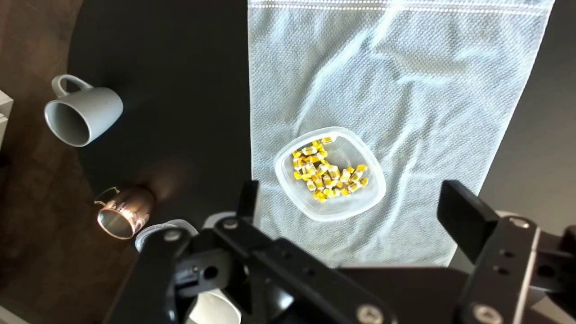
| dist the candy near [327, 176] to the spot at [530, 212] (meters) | 0.351 |
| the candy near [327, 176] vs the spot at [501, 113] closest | spot at [501, 113] |
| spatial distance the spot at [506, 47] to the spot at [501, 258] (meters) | 0.463 |
